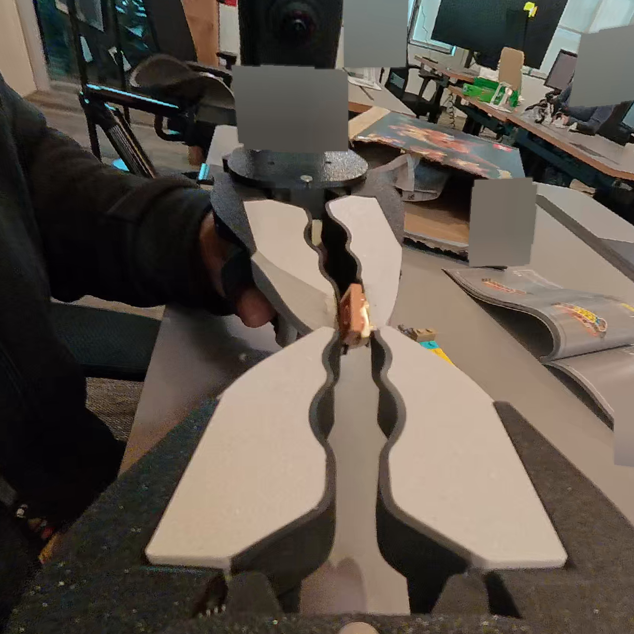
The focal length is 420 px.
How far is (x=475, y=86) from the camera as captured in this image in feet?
11.783

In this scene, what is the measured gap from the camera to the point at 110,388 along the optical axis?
4.369 ft

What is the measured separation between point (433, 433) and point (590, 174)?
283.7cm

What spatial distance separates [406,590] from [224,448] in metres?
0.155

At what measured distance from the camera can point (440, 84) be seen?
4363mm

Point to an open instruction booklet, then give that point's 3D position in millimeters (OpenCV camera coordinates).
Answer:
(560, 317), at (213, 3, 344)

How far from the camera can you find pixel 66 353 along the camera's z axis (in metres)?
0.256

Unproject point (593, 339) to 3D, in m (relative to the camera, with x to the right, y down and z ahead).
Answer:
(0.246, 0.021, 0.344)

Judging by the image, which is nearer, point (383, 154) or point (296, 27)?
point (296, 27)

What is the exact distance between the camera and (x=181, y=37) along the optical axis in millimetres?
2182

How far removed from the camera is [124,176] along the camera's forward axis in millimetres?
321

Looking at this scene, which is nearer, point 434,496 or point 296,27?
point 434,496

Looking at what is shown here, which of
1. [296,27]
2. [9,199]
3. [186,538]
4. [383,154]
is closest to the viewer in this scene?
[186,538]

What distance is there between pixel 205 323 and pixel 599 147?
3196 millimetres

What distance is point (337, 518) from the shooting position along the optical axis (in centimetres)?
20.6

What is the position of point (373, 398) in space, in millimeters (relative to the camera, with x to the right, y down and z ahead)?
(41, 59, 282)

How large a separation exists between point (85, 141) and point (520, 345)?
3.357 m

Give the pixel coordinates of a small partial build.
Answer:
[422,339]

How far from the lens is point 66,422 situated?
22.9 centimetres
